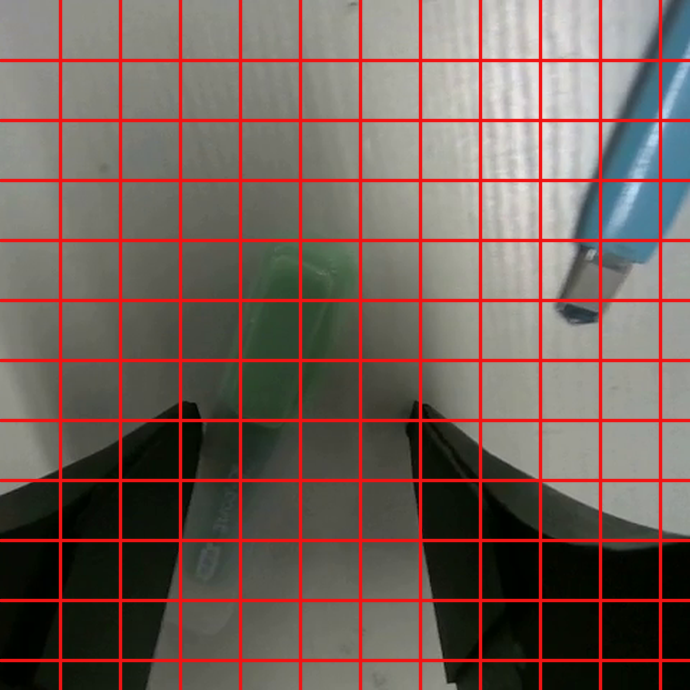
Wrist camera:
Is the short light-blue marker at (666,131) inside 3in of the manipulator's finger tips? no
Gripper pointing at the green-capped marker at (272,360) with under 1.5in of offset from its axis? yes
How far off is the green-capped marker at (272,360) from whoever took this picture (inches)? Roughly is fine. 6in or so.
